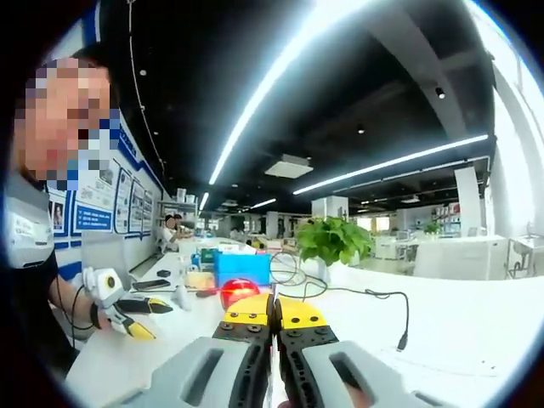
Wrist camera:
Is the plant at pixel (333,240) narrower than 80 mm or not?
[A] Yes
[B] No
B
Could you check if the blue box at pixel (248,267) is to the left or right of the plant in this image?
[A] left
[B] right
A
